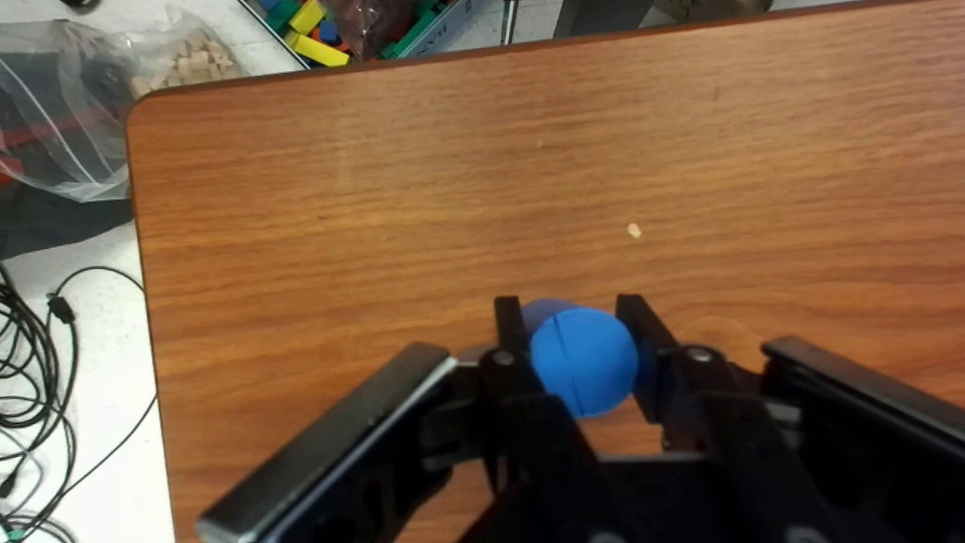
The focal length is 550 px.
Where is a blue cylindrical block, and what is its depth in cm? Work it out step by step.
Position in the image: (585, 362)
Edge pixels: (573, 303), (596, 416)
Span in the image = sqrt((596 - 573)**2 + (416 - 303)**2) = 115 px
Actual span ~ 3.0 cm
Distance from the camera = focal length * actual span / span in the image = 550 * 3.0 / 115 = 14.3 cm
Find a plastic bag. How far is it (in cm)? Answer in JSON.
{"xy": [84, 113], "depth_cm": 83.0}
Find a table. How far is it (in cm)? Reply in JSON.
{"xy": [378, 188], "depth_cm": 22.0}
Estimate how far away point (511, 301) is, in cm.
16.1
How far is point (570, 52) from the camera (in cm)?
21.6
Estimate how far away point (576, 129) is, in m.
0.217
